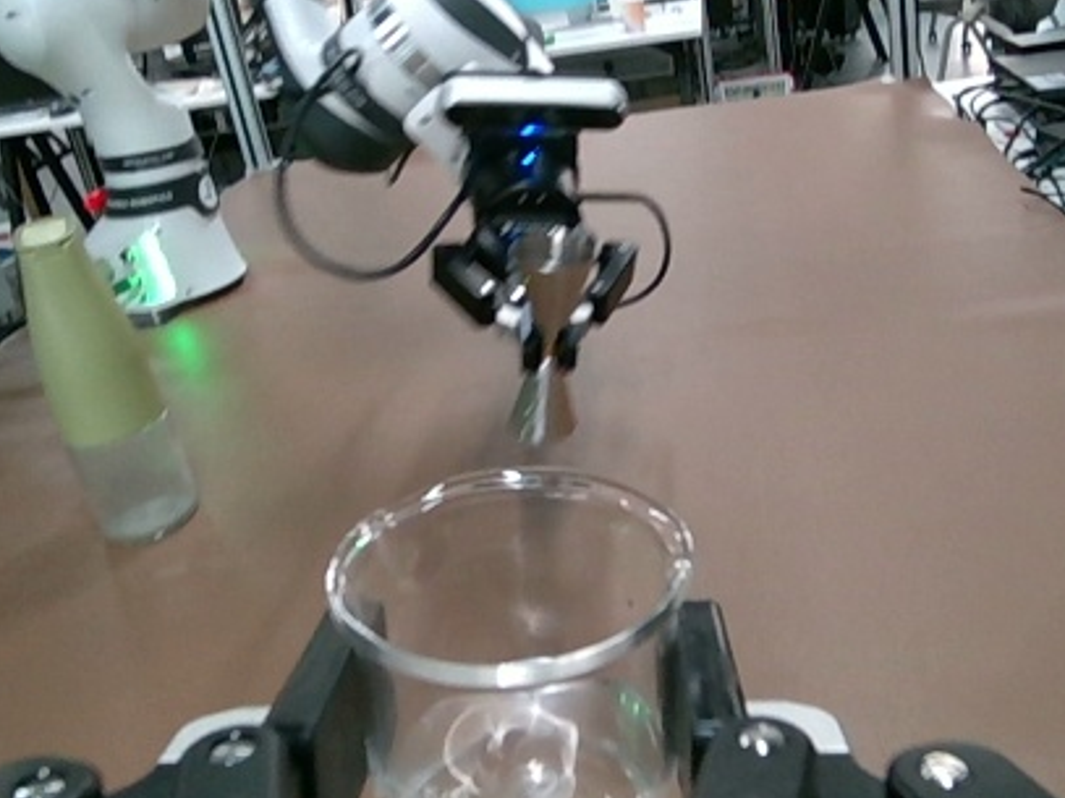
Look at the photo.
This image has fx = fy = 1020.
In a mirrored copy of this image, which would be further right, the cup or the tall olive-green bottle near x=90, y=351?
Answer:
the tall olive-green bottle
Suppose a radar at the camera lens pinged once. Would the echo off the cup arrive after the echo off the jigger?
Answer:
no
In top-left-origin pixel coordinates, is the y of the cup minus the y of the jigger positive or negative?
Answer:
positive
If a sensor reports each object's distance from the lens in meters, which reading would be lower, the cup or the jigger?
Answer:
the cup
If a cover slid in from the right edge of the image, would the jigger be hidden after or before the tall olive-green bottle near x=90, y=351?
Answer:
before
